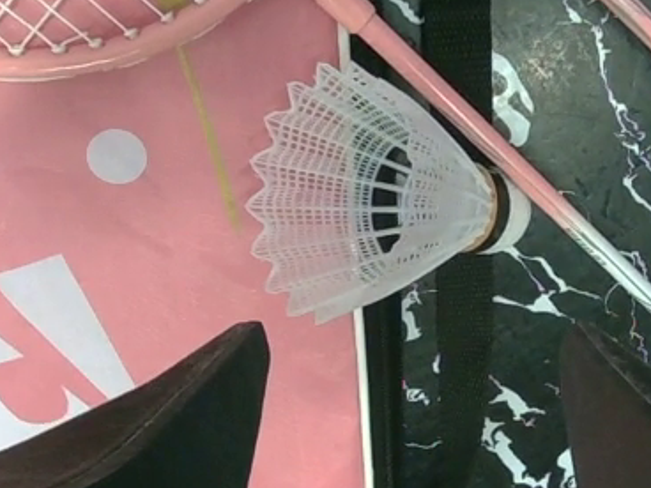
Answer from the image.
Answer this for the image: the point at (69, 434) closer to the camera than the point at (13, 430)? (Y/N)
Y.
the point at (229, 400) or the point at (199, 232) nearer to camera
The point at (229, 400).
What's the depth of the point at (20, 151) in this frame (cm)?
21.8 cm.
Could you estimate how far the point at (222, 370) is from the camera (cm)?
11.8 cm.
How far off is the point at (628, 20) from whoever took this picture (cm)?
20.0 cm.
Please compute the straight-line distance between the point at (20, 151) and the point at (199, 232). (in cm)
5.2 cm.
